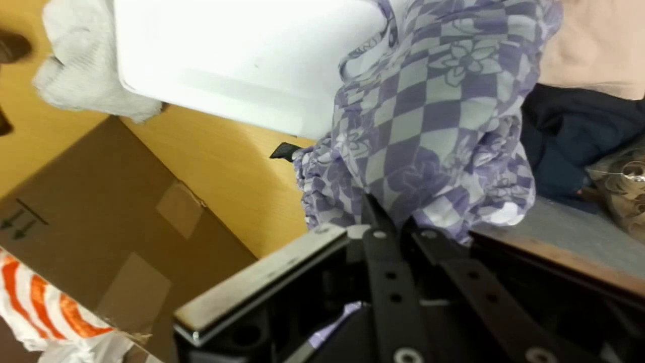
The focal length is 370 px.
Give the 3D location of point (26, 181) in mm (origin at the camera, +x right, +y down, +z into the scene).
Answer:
(-312, -1, 390)

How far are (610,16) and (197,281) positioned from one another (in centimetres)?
59.3

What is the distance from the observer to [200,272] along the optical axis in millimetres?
541

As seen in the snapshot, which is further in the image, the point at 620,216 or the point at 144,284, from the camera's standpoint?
the point at 620,216

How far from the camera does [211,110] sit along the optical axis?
0.375 m

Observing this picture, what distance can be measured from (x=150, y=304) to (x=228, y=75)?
0.289m

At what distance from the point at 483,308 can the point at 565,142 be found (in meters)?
0.485

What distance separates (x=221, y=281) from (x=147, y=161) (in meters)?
0.213

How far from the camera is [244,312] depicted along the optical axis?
9.0 centimetres

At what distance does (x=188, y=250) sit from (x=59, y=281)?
184 mm

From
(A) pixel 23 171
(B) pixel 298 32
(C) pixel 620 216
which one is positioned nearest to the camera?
(B) pixel 298 32

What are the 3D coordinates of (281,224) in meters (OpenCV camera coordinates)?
(-0.072, 0.074, 0.646)

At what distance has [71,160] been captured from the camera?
44.5 centimetres

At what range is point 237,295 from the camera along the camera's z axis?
9.5 cm

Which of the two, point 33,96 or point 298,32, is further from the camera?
point 33,96

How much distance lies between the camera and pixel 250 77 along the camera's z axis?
1.161 ft

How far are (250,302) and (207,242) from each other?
0.525 meters

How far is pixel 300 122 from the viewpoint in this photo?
1.241 ft

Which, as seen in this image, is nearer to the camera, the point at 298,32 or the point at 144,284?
the point at 298,32

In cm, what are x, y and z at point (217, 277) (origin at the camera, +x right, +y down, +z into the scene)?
(-16.1, 14.6, 56.9)

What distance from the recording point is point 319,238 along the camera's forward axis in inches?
4.89

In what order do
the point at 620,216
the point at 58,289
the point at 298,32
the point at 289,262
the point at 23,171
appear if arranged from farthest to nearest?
the point at 23,171, the point at 620,216, the point at 58,289, the point at 298,32, the point at 289,262

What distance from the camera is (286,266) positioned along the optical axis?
107mm
